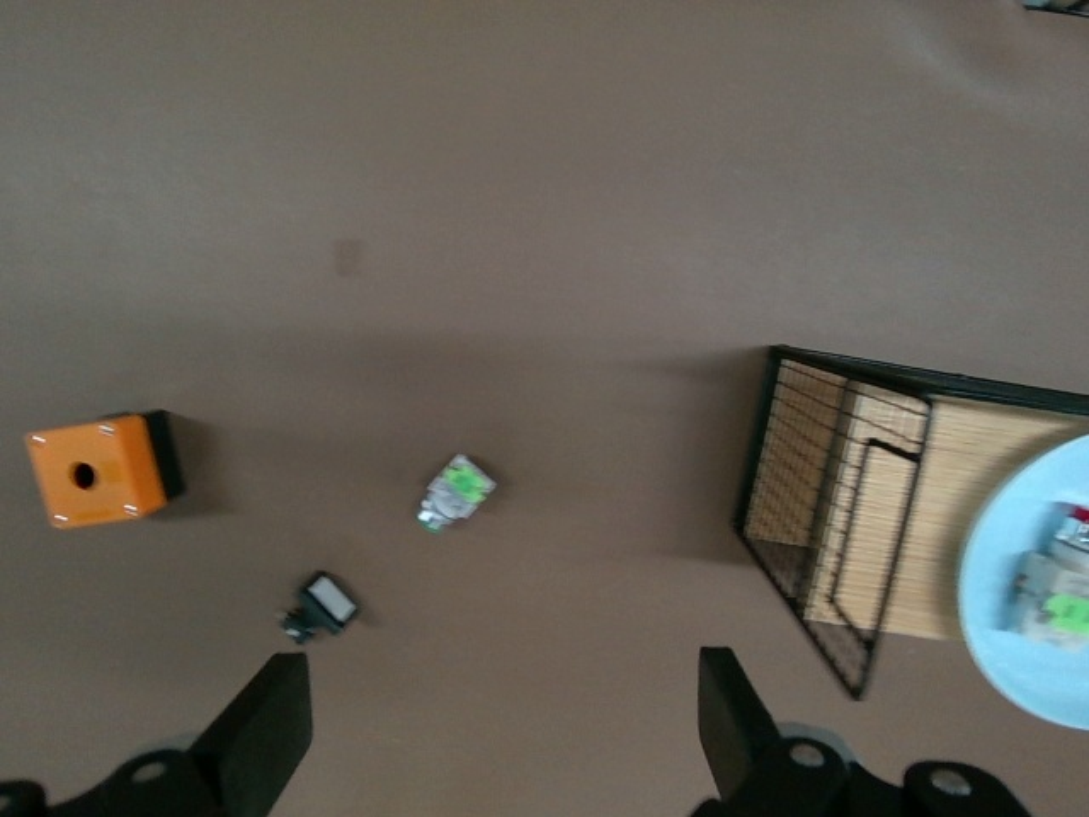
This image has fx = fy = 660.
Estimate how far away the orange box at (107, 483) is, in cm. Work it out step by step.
Actual size ≈ 7.6 cm
Edges: (96, 423), (115, 520)
Apparent size = √((115 − 96)² + (520 − 423)²) = 99 px
Depth = focal length × actual size ÷ apparent size = 660 × 7.6 ÷ 99 = 50.7 cm
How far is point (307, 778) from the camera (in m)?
0.618
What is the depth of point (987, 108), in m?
0.492
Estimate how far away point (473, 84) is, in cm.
50.3
